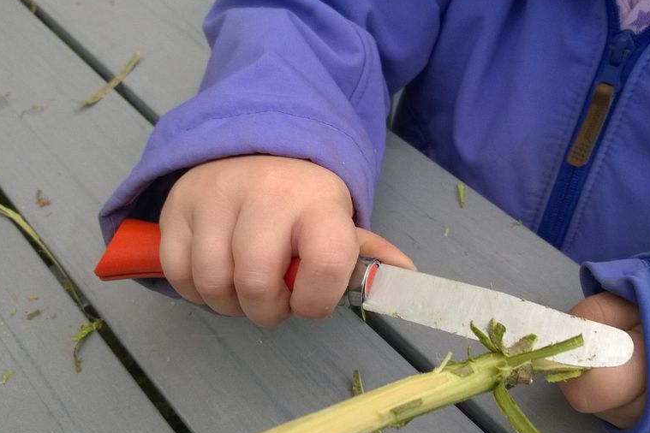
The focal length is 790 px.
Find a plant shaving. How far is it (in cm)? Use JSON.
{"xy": [49, 255], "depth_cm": 32.2}
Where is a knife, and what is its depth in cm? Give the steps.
Pixel: (412, 301)
Edge pixels: (110, 244), (631, 341)
Size in pixels = sqrt((631 - 110)**2 + (341 - 244)**2) = 530 px
Actual size ~ 16.5 cm
Distance from the camera = focal length * actual size / size in pixels = 790 * 16.5 / 530 = 24.6 cm
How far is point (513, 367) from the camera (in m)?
0.24
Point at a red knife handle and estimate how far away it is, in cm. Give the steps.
Pixel: (146, 258)
Edge pixels: (106, 250), (370, 280)
Size in pixels = sqrt((370 - 106)**2 + (280 - 250)**2) = 266 px
Actual size ~ 9.0 cm
Distance from the camera = focal length * actual size / size in pixels = 790 * 9.0 / 266 = 26.7 cm
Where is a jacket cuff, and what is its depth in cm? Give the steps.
Pixel: (239, 141)
Edge pixels: (117, 187), (371, 147)
Size in pixels = sqrt((371 - 117)**2 + (187 - 147)**2) = 257 px
Actual size ~ 9.0 cm
Distance from the camera = focal length * actual size / size in pixels = 790 * 9.0 / 257 = 27.7 cm
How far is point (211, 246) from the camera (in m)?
0.25
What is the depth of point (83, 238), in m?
0.33
